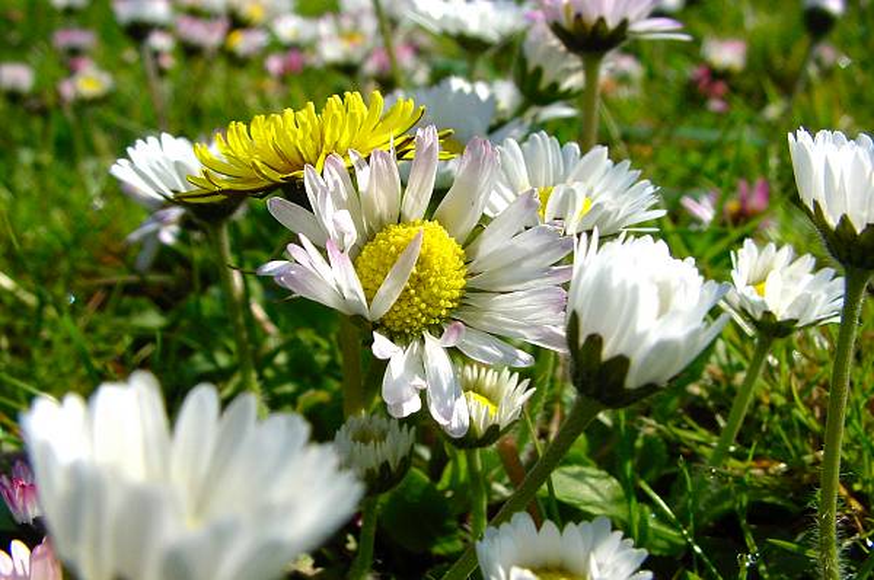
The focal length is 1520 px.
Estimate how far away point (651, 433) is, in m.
0.150
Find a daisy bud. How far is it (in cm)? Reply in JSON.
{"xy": [635, 318], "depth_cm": 10.4}
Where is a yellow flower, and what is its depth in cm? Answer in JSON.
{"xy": [300, 143], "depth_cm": 12.3}
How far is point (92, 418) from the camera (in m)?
0.090
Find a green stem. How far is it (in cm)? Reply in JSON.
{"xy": [235, 305], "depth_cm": 14.6}
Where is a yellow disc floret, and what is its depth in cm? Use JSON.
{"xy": [423, 280], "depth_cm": 12.2}
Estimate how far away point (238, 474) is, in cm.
8.7
